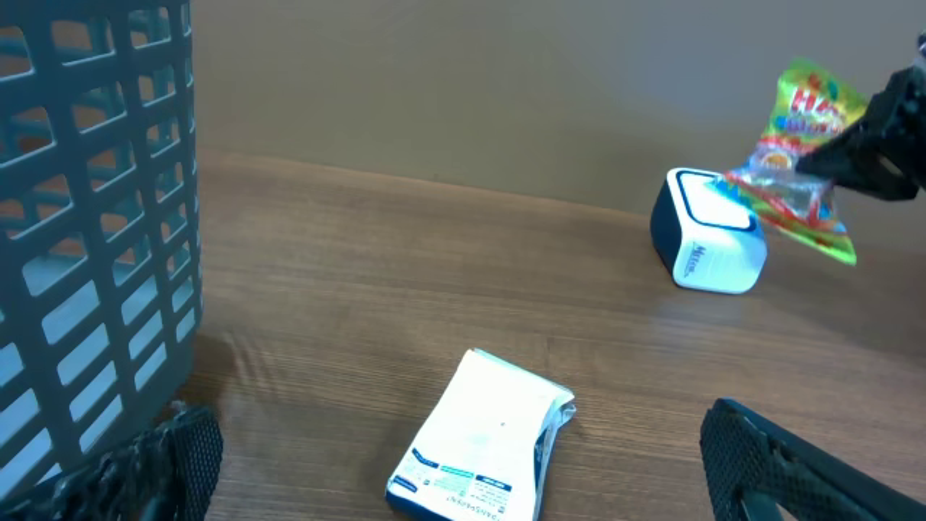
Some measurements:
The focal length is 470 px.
**lateral/vertical alignment correction for the white packet @ (470, 472)
Round it. Tell me briefly.**
I'd say 0 cm to the right and 14 cm down.

**Check the distance from my fingertips to the grey basket @ (102, 272). Round it. Tell me briefly.**
I estimate 17 cm.

**How far does the TCP still need to travel forward to reach the level of the white packet @ (470, 472)? Round it. Tell me briefly.**
10 cm more.

